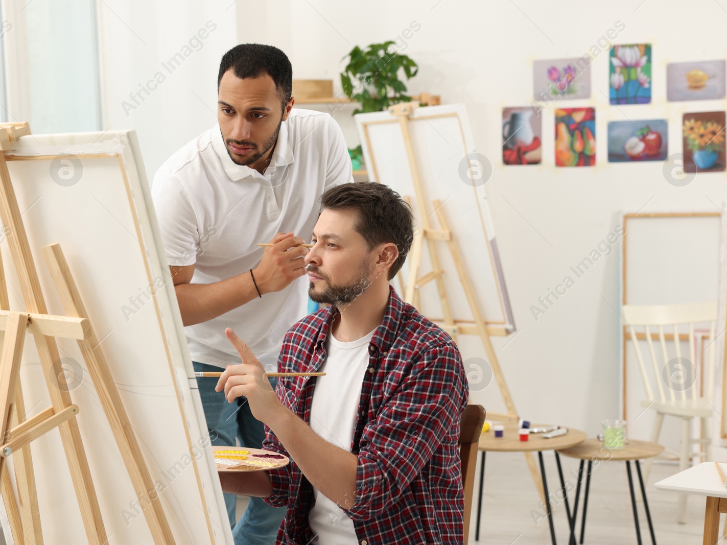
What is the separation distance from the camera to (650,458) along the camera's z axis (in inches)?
145

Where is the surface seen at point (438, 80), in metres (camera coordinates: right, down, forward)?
(0.42, -1.09, 4.31)

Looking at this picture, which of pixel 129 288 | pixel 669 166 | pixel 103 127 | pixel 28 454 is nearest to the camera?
pixel 129 288

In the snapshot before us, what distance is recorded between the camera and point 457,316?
3.15 meters

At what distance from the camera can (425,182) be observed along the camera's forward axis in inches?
118

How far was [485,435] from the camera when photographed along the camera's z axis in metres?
2.77

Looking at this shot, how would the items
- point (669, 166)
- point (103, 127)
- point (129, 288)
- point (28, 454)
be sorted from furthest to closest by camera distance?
point (669, 166) → point (103, 127) → point (28, 454) → point (129, 288)

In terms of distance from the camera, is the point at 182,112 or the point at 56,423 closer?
the point at 56,423

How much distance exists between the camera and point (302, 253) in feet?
5.86

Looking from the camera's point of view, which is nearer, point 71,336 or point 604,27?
point 71,336

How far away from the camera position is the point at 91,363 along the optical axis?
3.86 feet

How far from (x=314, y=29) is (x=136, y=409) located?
3.64 metres

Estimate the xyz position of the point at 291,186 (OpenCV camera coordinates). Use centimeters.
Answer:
(-18, -22, 195)

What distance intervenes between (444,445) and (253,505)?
0.85 m

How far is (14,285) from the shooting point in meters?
1.25

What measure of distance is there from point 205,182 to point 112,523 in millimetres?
860

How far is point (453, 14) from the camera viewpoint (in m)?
4.26

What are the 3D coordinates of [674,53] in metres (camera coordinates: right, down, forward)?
(1.66, -1.17, 4.04)

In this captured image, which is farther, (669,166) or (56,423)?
(669,166)

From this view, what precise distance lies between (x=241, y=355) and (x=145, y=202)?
0.33m

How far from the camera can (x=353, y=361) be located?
1.48 m

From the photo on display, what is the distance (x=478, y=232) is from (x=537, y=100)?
1638 mm

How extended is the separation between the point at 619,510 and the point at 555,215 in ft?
5.26
